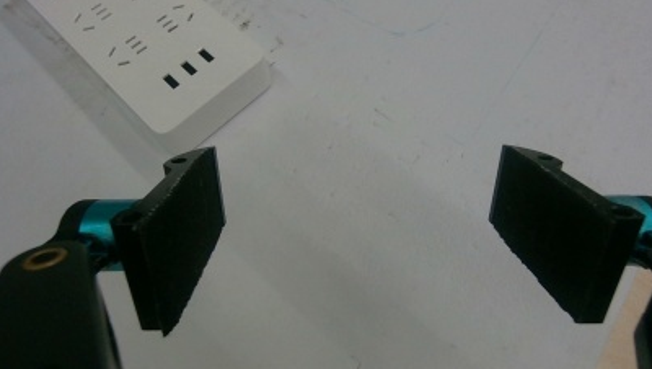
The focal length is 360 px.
Operator: For pixel <225, 335> and pixel <643, 175>, whose distance to the camera is larger?
[a] pixel <643, 175>
[b] pixel <225, 335>
Robot: a
Operator: For pixel <82, 160> and pixel <424, 35>, whose distance to the camera is larger?
[a] pixel <82, 160>
[b] pixel <424, 35>
Robot: b
Operator: For pixel <613, 80> and pixel <344, 360>, whose distance to the camera is larger?
[a] pixel <344, 360>
[b] pixel <613, 80>
Robot: b
Operator: From the camera, how far is pixel <259, 242>?
[a] 21.2 cm
[b] 35.2 cm
Robot: a
Operator: Checking: how far is pixel <643, 175> from pixel <424, 35>?
[a] 17.4 cm
[b] 27.3 cm
Robot: a
Operator: If you stretched a string from pixel <613, 80> straight to pixel <82, 160>, how long would it be?
[a] 37.4 cm
[b] 73.0 cm
[c] 19.1 cm
[d] 9.8 cm
Robot: a
